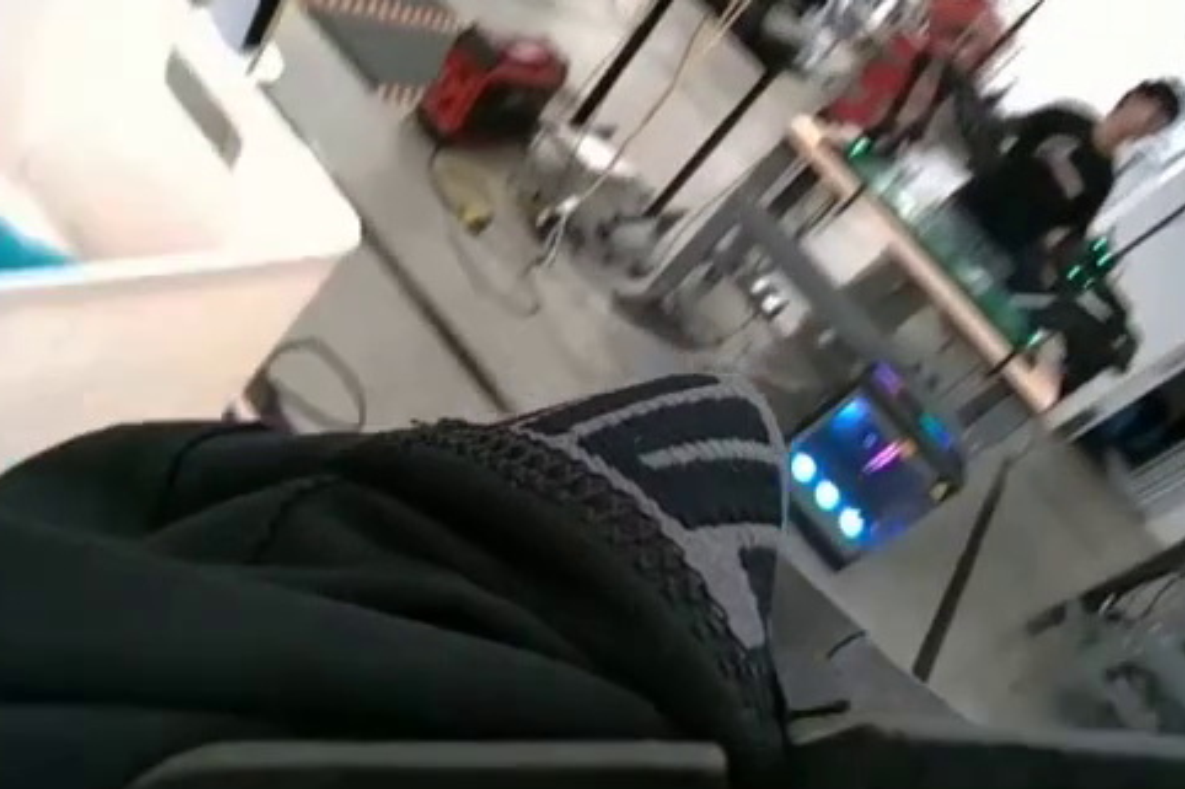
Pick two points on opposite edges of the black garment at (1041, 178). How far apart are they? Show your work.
Real span ≈ 42.2 cm
Opposite edges: (1009, 149), (1089, 221)
Span in the image = √((1089 − 1009)² + (221 − 149)²) = 108 px
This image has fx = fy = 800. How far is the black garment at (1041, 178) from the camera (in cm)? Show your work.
Distance from the camera = focal length × real span ÷ span in the image = 800 × 42.2 ÷ 108 = 312.6 cm
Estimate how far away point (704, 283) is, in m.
3.539
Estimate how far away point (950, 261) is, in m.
2.932
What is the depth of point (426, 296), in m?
2.415
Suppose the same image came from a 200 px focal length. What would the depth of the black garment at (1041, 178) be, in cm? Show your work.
Distance from the camera = focal length × real span ÷ span in the image = 200 × 42.2 ÷ 108 = 78.1 cm
